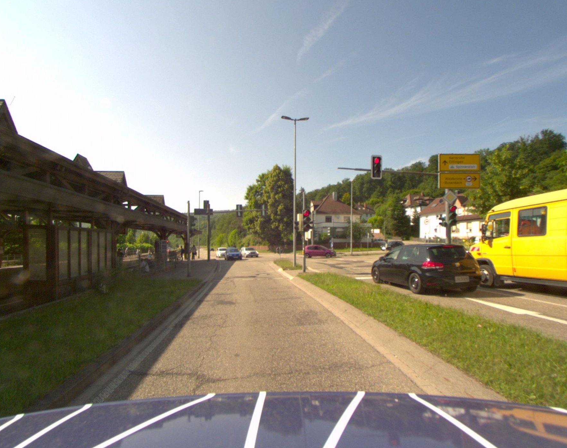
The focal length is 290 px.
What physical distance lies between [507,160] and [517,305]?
2399 centimetres

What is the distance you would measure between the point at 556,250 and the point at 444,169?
10.4 meters

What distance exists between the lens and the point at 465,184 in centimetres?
1708

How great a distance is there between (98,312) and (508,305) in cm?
1012

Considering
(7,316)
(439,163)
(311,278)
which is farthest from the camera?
(439,163)

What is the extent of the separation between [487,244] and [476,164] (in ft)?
31.3

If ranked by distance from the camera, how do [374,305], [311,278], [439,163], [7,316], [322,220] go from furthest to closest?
[322,220] → [439,163] → [311,278] → [7,316] → [374,305]

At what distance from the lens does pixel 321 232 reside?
5879 cm

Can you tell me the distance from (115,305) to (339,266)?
16.2m

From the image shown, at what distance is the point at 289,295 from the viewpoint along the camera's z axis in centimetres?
939

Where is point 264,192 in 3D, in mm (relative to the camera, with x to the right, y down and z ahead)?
(-3931, -6128, 58369)

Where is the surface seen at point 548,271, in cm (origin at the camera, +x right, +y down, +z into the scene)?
(659, 121, 771)

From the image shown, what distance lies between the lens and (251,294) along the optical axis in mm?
9771

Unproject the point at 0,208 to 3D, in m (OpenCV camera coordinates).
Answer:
(-7.47, -0.42, 7.19)

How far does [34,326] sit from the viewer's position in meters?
5.37

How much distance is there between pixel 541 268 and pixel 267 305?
7.09 metres

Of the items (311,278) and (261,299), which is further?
(311,278)

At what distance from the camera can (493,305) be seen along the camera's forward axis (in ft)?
24.8

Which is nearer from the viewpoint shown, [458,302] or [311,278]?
[458,302]

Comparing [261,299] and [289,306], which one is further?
[261,299]

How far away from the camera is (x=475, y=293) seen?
8411mm

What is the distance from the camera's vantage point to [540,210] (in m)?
8.08

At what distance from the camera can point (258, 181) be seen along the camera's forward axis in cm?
6420
